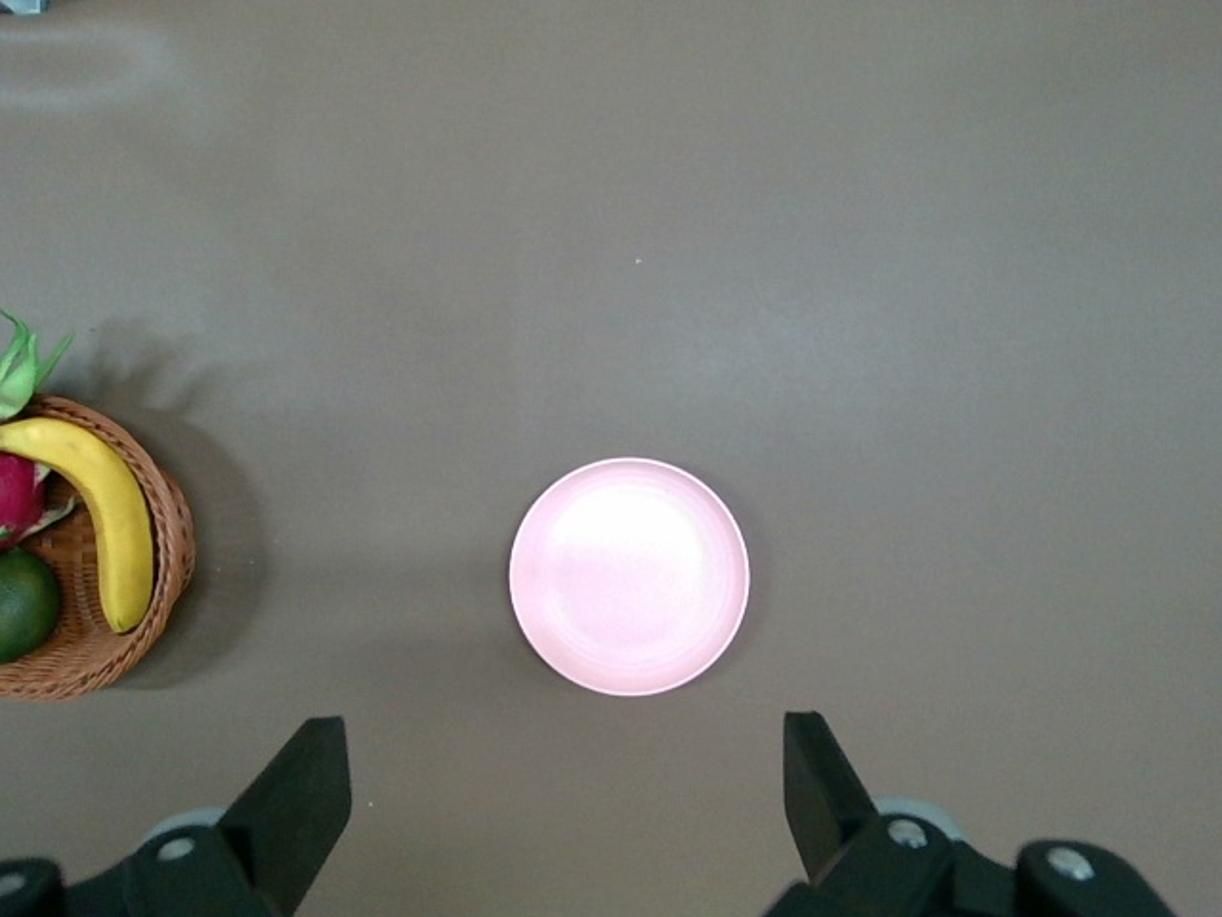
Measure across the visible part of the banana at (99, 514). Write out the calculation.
True size ≈ 16.4 cm
Endpoints: (39, 417), (150, 597)
Size in pixels = √((150 - 39)² + (597 - 417)²) = 211 px
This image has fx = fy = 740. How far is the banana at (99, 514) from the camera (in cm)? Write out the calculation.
Depth = focal length · true size / size in pixels = 740 · 16.4 / 211 = 57.5 cm
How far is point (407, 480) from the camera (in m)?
0.638
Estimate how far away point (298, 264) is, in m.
0.637
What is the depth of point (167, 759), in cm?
65.9
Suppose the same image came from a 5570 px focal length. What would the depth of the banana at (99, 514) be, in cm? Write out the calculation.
Depth = focal length · true size / size in pixels = 5570 · 16.4 / 211 = 432.9 cm
